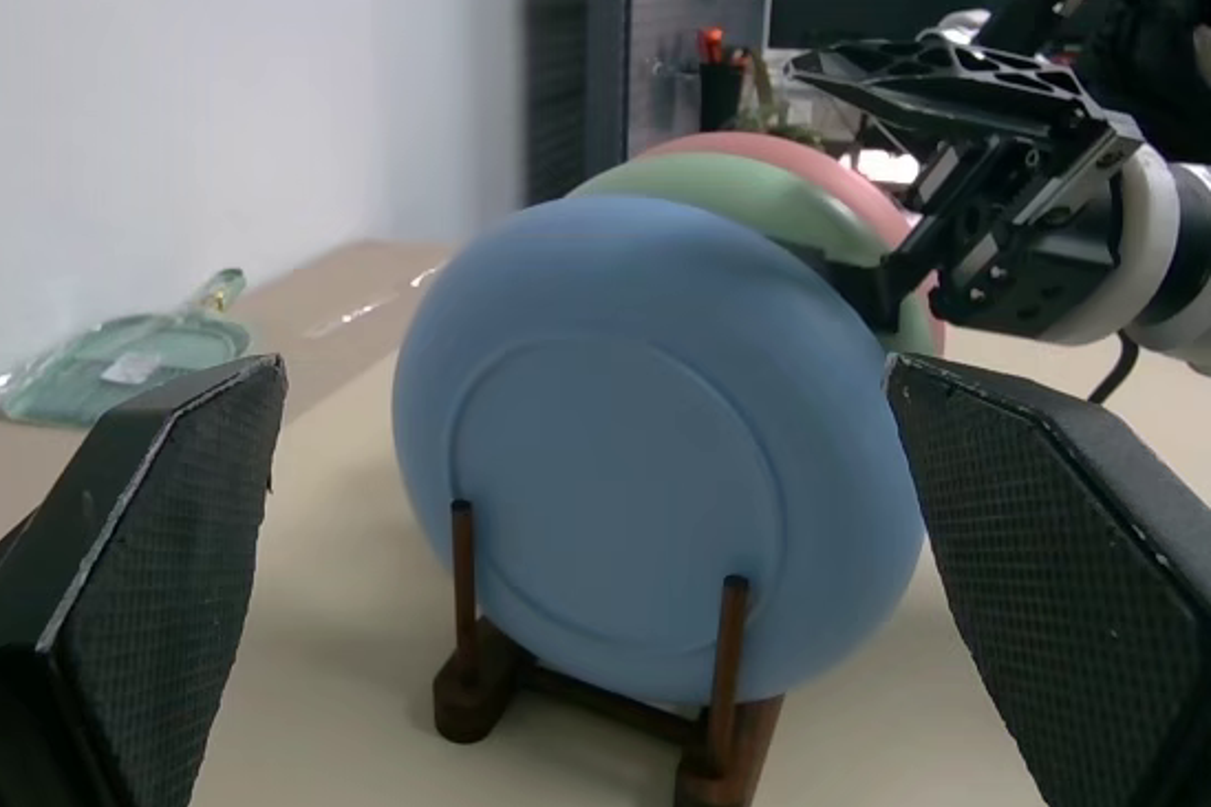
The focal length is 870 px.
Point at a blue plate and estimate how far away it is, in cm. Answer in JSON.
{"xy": [645, 393], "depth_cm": 25.5}
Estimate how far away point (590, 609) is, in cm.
30.0
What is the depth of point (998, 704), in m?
0.079
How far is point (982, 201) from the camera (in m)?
0.241
